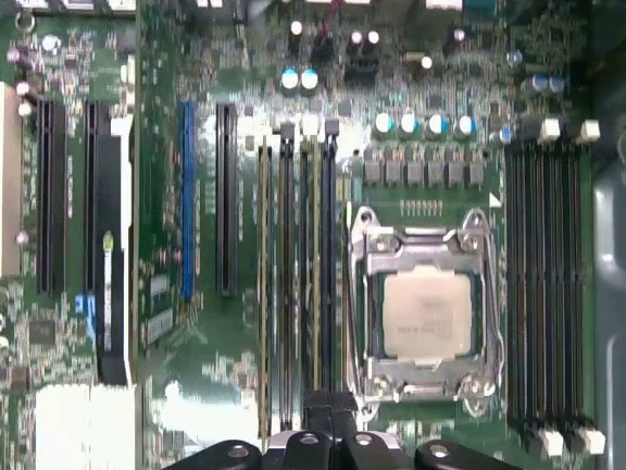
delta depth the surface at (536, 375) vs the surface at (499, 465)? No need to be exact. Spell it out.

eleven centimetres

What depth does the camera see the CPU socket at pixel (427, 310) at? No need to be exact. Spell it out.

twenty-one centimetres

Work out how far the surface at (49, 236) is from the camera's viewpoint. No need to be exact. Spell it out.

nineteen centimetres

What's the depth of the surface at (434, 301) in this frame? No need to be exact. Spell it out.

twenty-one centimetres

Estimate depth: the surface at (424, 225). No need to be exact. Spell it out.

twenty-two centimetres

